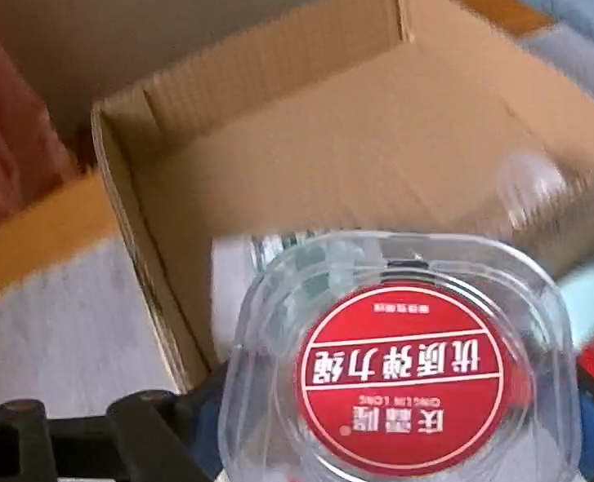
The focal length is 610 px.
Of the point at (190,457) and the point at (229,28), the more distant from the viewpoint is the point at (229,28).
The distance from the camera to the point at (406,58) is 45 cm.
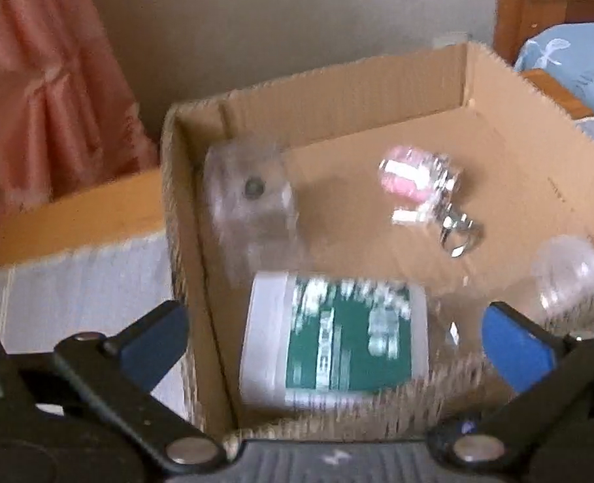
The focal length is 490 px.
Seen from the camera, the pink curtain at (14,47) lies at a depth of 47 cm.
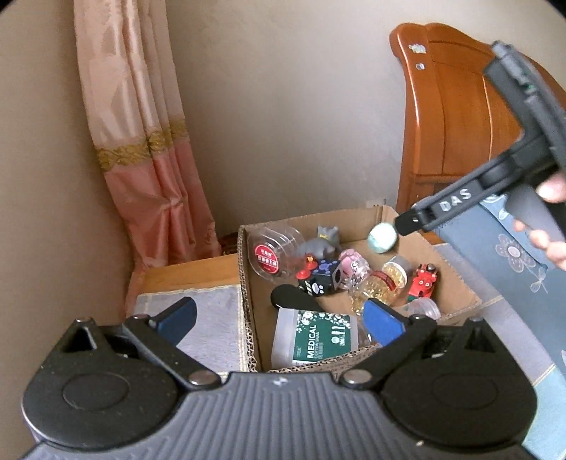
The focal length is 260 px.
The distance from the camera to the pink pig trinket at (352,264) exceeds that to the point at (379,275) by 6 cm.
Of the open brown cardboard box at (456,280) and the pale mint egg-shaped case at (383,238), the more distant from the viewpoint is the pale mint egg-shaped case.
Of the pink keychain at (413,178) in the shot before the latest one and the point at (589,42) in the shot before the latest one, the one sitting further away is the point at (589,42) in the shot before the latest one.
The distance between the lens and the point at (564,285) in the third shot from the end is 29 cm.
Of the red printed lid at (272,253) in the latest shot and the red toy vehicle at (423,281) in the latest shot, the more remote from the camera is the red printed lid.
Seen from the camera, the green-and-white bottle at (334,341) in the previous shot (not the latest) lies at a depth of 21 cm.
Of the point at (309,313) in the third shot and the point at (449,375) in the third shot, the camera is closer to the point at (449,375) in the third shot.
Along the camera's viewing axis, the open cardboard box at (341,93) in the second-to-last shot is 36 cm out.
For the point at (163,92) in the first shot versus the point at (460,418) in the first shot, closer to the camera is the point at (460,418) in the first shot.
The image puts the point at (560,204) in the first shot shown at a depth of 26 cm.
